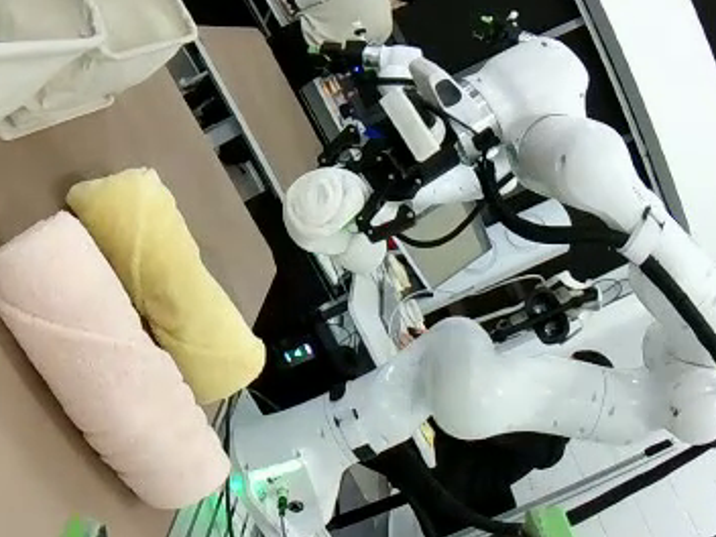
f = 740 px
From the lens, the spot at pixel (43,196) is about 56.0 cm away.
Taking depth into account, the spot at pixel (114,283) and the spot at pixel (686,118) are 458.0 cm apart.
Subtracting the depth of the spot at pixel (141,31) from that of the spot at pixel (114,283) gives -28.4 cm.
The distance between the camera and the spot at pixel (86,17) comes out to 46.1 cm.
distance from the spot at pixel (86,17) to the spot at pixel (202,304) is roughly 25.3 cm
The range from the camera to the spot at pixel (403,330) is 271.5 cm.
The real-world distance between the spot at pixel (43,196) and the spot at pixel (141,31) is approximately 27.1 cm.
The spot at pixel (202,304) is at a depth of 60.3 cm.
